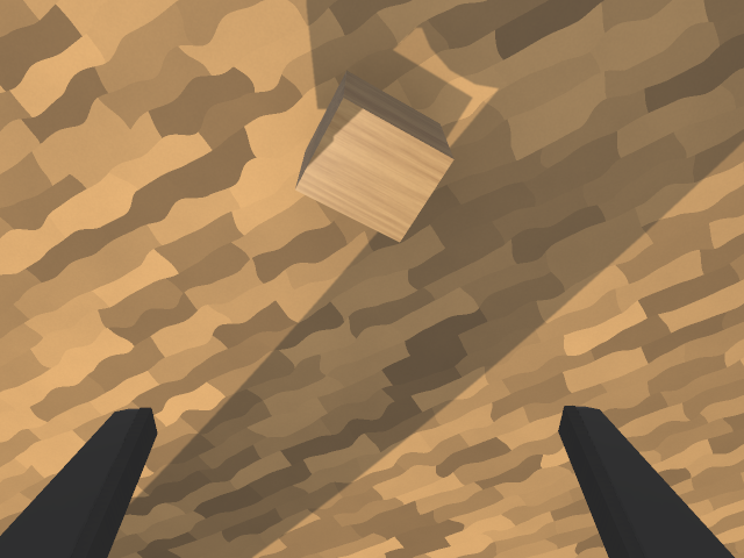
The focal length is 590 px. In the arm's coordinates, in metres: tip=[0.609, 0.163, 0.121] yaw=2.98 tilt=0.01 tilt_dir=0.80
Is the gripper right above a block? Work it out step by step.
Block: pixel (373, 158)
Going straight down, the gripper lands at: (361, 182)
Offset right in the picture ≈ 0.003 m
Offset up in the picture ≈ 0.021 m
Picture right, in the arm's axes = (cos(yaw), sin(yaw)) = (cos(2.98), sin(2.98)) = (-0.987, 0.161)
Picture up, in the arm's axes = (-sin(yaw), cos(yaw)) = (-0.161, -0.987)
Move = offset right × picture right + offset up × picture up = 0.003 × (-0.987, 0.161) + 0.021 × (-0.161, -0.987) = (-0.006, -0.020) m
New position = tip + move = (0.609, 0.163) + (-0.006, -0.020) = (0.603, 0.143) m
Length of the move = √((-0.006)² + (-0.020)²) = 0.021 m
Lined up (within 0.02 m)? 0.021 ≥ 0.02, so no
